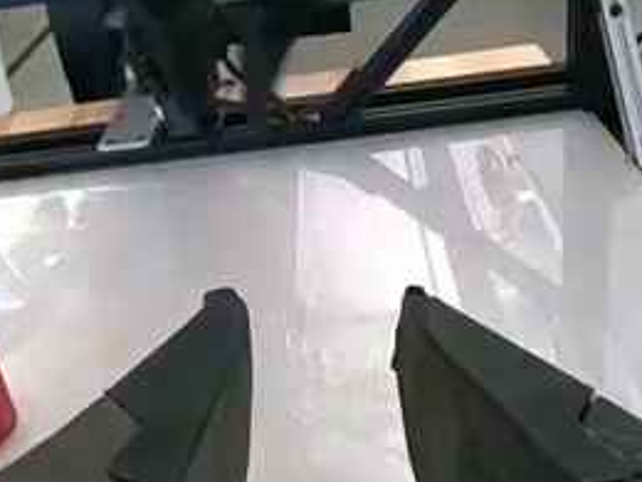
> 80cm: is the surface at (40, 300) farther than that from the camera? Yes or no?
No
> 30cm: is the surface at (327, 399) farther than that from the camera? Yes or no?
Yes
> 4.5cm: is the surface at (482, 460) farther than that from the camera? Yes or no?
Yes
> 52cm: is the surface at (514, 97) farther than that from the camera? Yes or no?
Yes
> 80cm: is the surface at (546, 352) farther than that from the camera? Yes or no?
No
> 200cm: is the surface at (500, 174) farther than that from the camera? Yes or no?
No
